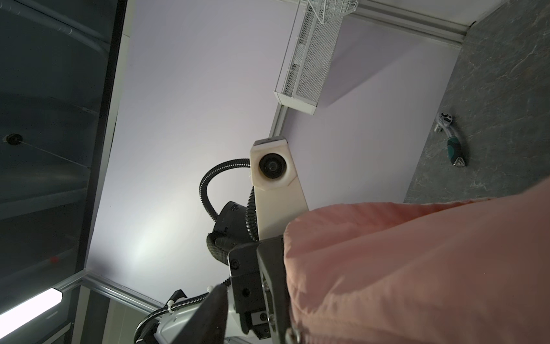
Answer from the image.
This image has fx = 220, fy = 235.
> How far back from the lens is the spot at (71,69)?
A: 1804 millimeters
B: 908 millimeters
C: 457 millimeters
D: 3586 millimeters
A
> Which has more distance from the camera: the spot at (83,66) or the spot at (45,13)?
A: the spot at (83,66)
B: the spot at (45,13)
A
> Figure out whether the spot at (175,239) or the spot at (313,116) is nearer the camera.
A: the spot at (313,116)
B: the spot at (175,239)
A
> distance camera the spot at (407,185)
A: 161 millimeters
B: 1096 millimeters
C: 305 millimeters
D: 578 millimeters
D
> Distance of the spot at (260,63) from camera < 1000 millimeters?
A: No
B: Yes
B
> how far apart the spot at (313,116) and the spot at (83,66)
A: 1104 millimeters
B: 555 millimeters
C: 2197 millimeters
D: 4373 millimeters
C
